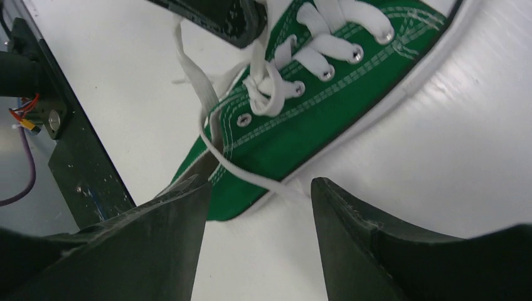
the shoe at (351, 53) distance to camera - 14.2 cm.
lateral correction for the shoe at (351, 53) - Right: 4.9 cm.
